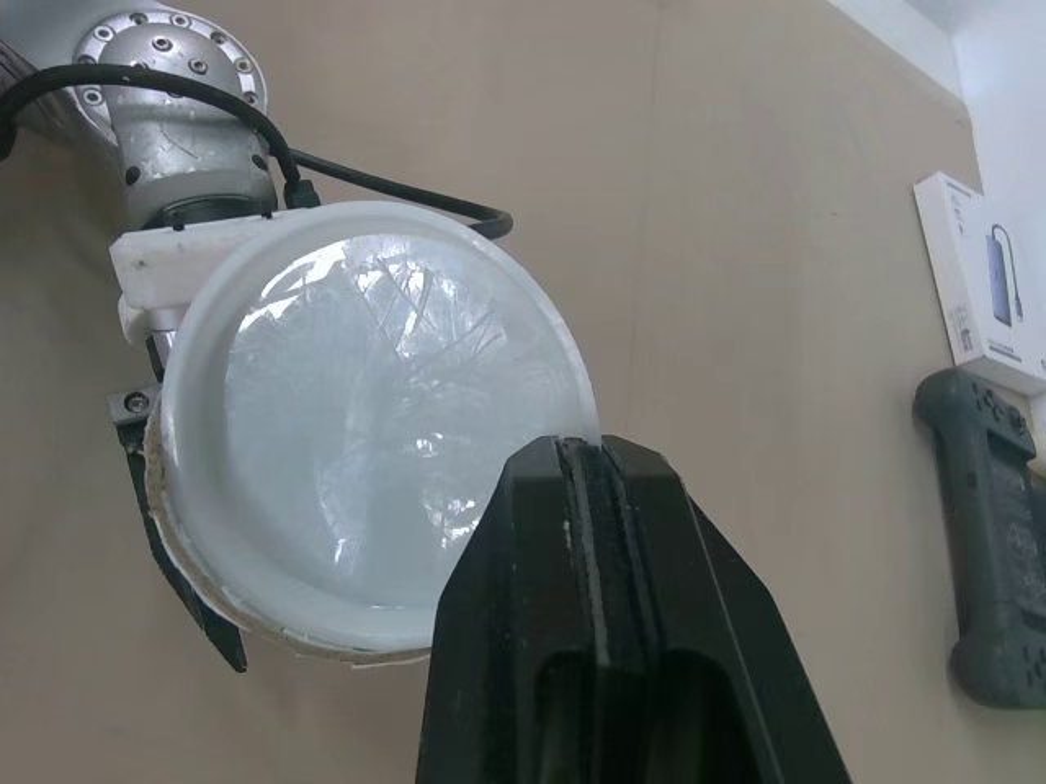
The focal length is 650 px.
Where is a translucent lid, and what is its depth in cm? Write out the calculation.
Position in the image: (368, 355)
Endpoints: (219, 582), (495, 249)
Span in the image = √((495 − 219)² + (582 − 249)²) = 433 px
Actual span ≈ 7.0 cm
Depth = focal length × actual span / span in the image = 650 × 7.0 / 433 = 10.5 cm
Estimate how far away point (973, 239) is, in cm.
58.1
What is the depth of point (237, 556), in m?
0.099
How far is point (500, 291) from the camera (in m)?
0.114
